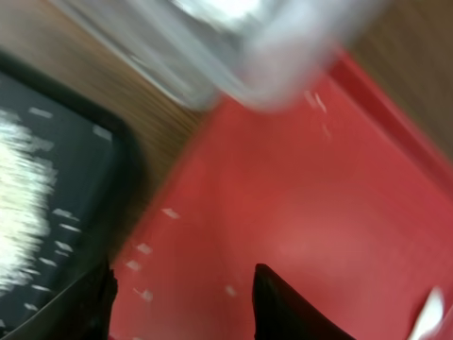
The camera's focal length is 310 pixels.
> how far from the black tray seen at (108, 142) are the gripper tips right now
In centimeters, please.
~13.4 centimeters
